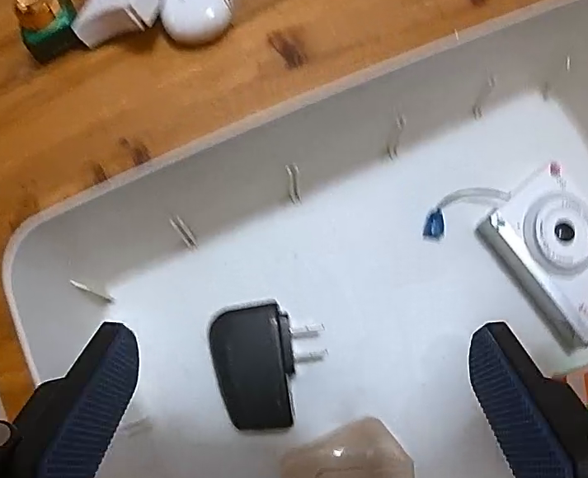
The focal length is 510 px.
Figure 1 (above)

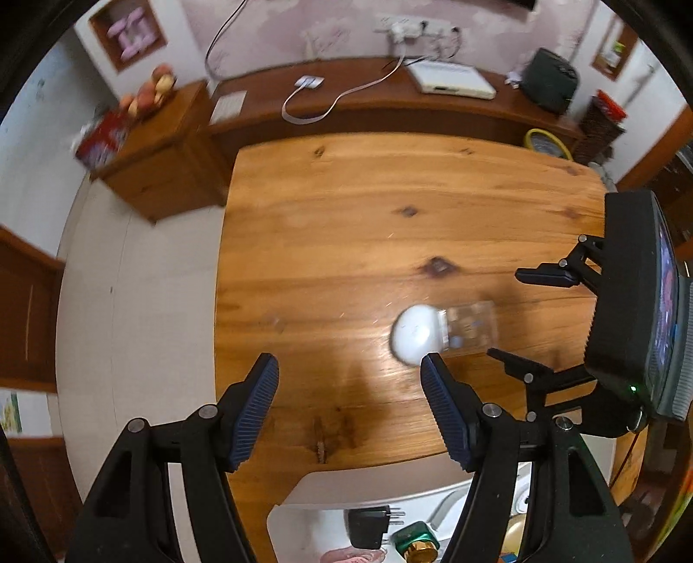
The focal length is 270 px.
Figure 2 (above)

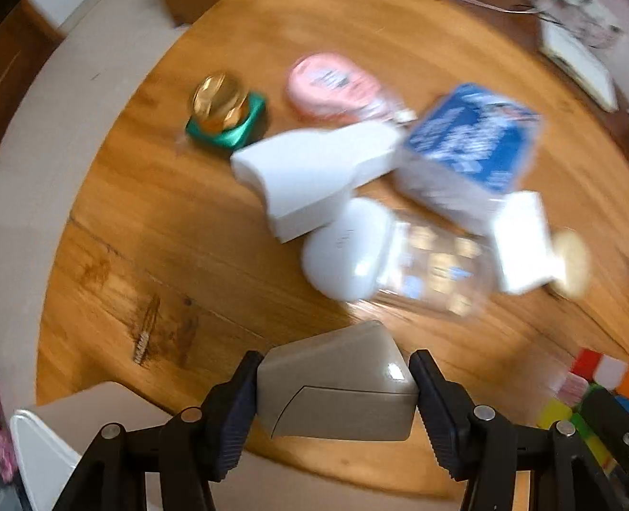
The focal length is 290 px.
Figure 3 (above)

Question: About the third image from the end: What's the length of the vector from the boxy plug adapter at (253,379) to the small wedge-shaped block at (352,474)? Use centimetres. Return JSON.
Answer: {"result_cm": 6.2}

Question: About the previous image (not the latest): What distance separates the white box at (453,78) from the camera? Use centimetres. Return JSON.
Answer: {"result_cm": 72.8}

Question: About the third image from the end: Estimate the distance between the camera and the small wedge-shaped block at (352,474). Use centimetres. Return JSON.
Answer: {"result_cm": 21.0}

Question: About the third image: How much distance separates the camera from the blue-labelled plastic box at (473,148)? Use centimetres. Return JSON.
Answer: {"result_cm": 11.7}

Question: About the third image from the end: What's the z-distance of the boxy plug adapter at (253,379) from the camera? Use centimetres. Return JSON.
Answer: {"result_cm": 22.0}

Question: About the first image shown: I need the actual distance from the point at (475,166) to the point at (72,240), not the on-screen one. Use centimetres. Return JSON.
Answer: {"result_cm": 20.9}

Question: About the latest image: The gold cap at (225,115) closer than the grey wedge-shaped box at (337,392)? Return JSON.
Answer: {"result": false}

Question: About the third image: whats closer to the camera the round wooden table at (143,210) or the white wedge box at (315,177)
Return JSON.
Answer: {"result": "white wedge box"}

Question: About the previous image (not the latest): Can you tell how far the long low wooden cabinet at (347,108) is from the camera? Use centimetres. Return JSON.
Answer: {"result_cm": 75.8}

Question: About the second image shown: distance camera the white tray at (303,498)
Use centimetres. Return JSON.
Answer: {"result_cm": 13.8}

